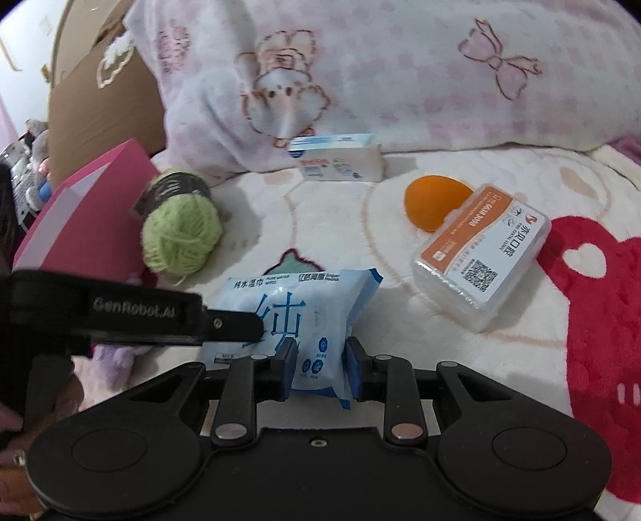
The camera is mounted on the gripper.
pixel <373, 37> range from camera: 20 centimeters
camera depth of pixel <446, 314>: 17 centimeters
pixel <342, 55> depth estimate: 22 centimeters
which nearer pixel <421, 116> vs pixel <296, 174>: pixel <421, 116>
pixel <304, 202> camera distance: 26 centimeters
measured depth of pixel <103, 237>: 24 centimeters
